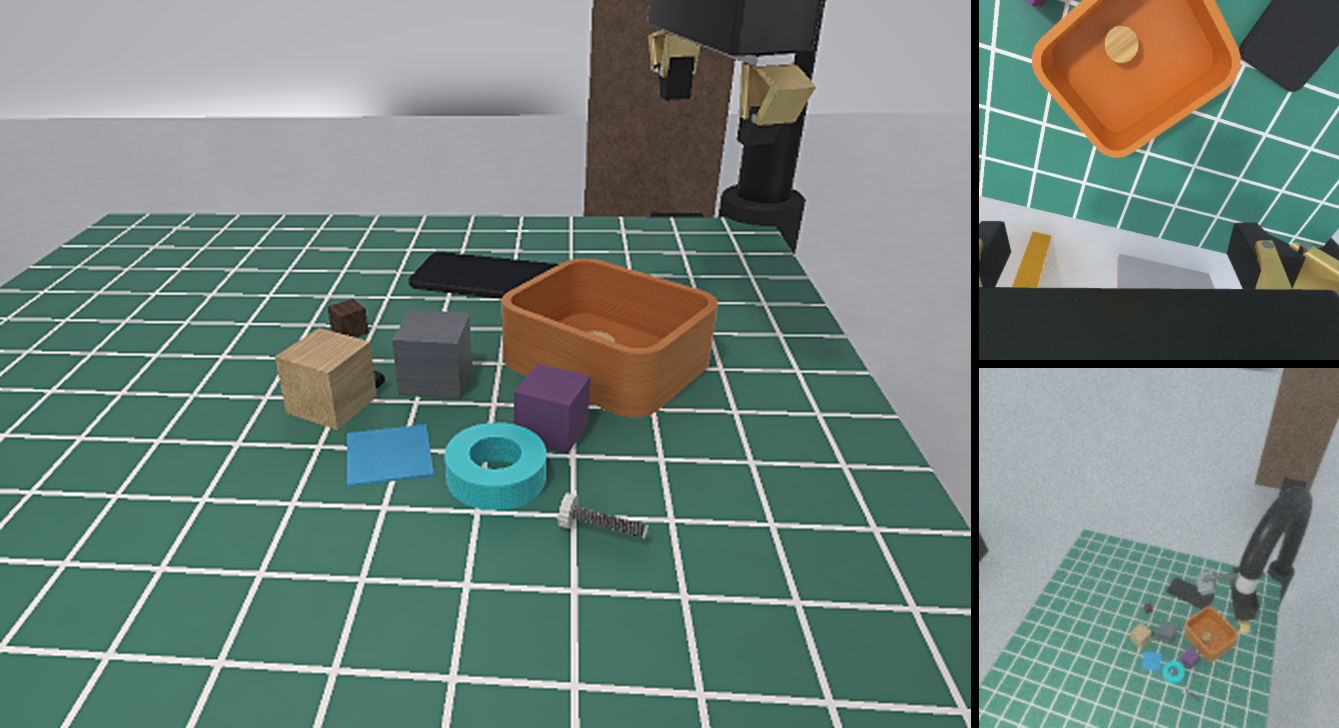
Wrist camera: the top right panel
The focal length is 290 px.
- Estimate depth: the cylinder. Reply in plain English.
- From the lens, the cylinder is about 239 mm away.
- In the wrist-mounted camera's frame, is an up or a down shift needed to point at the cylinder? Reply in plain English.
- As shown by the wrist cam, the gripper reaches the cylinder in aim by moving up.
